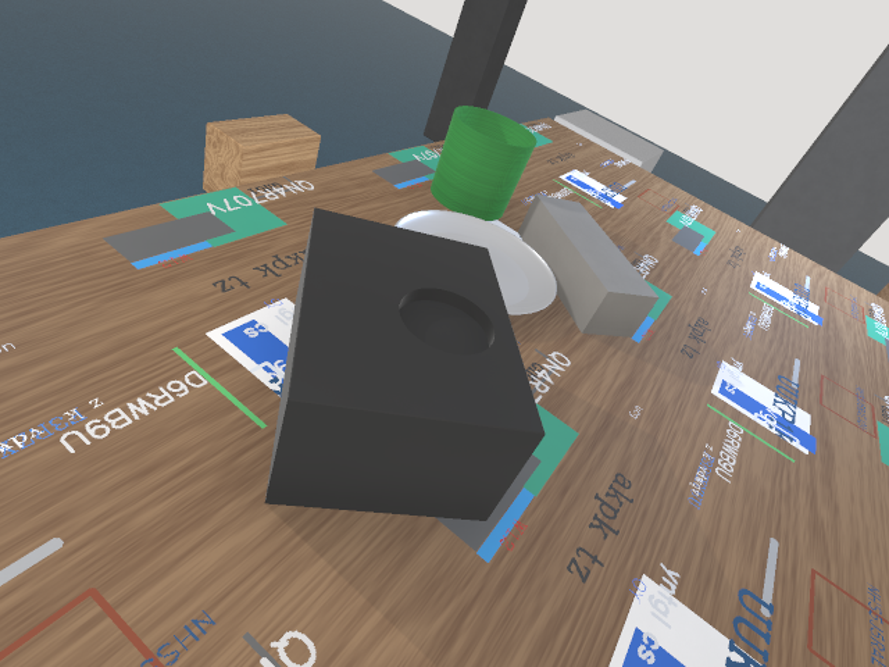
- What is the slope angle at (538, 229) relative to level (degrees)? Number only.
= 90
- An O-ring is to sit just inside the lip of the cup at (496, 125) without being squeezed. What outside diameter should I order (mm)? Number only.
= 79
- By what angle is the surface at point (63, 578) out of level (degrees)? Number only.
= 0
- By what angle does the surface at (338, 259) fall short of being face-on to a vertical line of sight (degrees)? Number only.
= 0
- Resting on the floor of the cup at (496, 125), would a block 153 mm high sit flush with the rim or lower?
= no
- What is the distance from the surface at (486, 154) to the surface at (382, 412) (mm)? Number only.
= 339
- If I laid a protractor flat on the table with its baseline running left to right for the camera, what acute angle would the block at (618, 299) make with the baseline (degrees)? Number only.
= 74
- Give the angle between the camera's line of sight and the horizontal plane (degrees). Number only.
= 37
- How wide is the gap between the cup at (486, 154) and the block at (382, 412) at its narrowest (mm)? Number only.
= 179
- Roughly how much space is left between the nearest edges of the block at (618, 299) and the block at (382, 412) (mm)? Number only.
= 117
